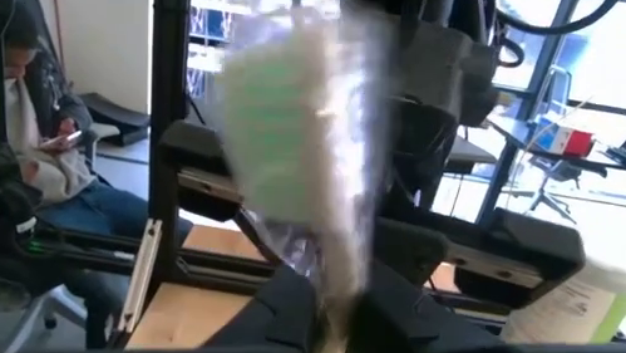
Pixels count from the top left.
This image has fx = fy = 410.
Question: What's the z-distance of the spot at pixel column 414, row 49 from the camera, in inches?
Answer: 5.7 inches

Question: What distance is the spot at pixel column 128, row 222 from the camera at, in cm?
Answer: 113.9 centimetres

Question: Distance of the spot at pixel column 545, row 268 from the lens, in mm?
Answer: 169 millimetres

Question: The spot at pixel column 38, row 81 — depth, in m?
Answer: 1.300 metres

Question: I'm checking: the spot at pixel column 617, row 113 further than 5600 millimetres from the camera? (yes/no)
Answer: No

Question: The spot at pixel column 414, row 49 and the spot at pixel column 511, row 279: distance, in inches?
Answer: 4.4 inches

